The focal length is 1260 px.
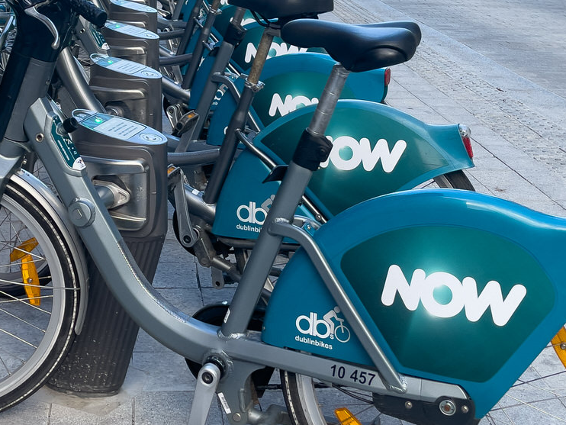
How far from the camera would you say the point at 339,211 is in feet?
12.1

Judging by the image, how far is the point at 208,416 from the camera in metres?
3.47

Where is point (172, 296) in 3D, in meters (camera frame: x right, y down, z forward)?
(-0.39, 0.30, 4.44)

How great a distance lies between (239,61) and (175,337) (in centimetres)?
259

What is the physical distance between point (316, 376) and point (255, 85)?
3.82ft

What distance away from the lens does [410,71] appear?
9737 millimetres

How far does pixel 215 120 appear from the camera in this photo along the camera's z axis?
4.48m

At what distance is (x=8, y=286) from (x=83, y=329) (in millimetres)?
244

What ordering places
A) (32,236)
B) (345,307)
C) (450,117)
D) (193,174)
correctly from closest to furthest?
(345,307), (32,236), (193,174), (450,117)

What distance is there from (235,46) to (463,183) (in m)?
1.05

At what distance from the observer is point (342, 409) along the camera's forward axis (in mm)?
2879

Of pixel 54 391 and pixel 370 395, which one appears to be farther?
pixel 54 391

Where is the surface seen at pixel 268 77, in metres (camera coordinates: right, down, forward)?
(-0.05, -0.48, 4.47)

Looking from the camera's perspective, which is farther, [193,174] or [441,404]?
[193,174]

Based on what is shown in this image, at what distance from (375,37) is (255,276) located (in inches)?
23.6

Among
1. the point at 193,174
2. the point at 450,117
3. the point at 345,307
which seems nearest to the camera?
the point at 345,307

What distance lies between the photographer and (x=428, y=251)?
2.67 m

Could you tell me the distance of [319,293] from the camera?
2.78 m

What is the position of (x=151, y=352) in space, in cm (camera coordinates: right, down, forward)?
(-42, 44, 400)

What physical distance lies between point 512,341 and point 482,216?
0.27m

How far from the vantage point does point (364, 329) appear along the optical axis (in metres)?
2.72

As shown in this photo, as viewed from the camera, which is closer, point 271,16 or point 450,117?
point 271,16

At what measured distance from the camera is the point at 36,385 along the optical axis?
10.6 ft
